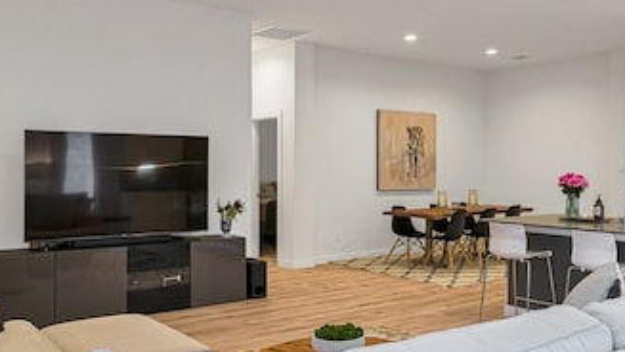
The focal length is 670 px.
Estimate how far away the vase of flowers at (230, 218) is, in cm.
655.5
